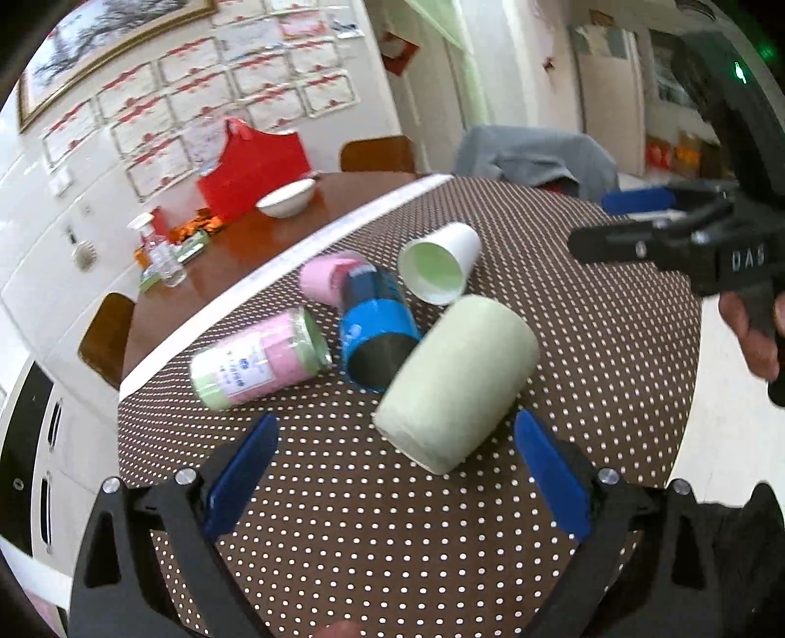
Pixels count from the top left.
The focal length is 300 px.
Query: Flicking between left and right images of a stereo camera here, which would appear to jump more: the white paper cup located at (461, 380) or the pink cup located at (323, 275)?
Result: the white paper cup
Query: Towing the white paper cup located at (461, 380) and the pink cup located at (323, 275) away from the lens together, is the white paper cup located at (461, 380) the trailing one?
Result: yes
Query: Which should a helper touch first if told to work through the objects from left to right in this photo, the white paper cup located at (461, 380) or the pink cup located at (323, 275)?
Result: the pink cup
